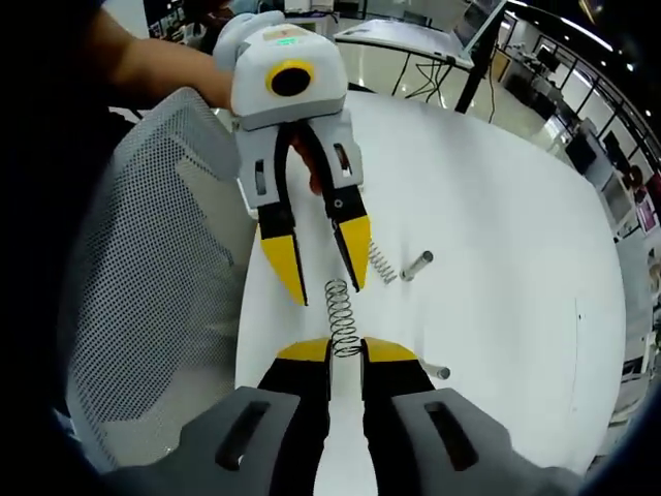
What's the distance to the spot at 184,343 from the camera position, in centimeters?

I'd estimate 17.9 cm.

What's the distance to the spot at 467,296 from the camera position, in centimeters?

The camera is 22.4 cm from the spot at 467,296.

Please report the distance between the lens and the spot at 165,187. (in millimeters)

162 mm, roughly.

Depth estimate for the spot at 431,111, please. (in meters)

Roughly 0.386 m from the viewpoint.

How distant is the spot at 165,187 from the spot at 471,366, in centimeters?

38.0 cm

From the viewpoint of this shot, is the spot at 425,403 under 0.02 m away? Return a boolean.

false

